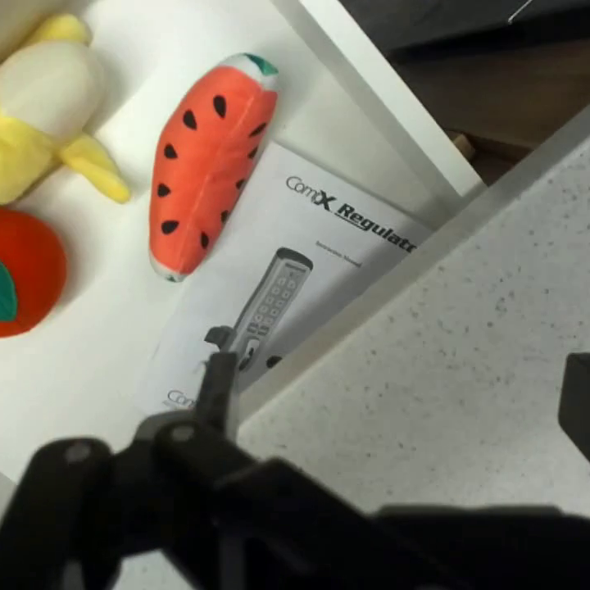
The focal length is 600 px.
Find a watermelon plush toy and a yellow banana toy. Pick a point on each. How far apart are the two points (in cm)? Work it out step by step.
Watermelon plush toy: pixel (212, 169), depth ≈ 33.0 cm
Yellow banana toy: pixel (50, 90), depth ≈ 31.1 cm
Difference across the image ≈ 8.9 cm
Depth difference = 33.0 - 31.1 = 1.9 cm
Total distance = √(difference across the image² + depth difference²) = √(8.9² + 1.9²) = 9.1 cm
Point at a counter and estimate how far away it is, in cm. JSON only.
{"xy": [492, 278], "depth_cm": 23.7}
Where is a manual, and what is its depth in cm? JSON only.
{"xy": [279, 286], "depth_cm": 39.8}
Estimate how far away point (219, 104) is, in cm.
30.7
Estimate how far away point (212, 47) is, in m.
0.355
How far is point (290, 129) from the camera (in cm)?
37.1
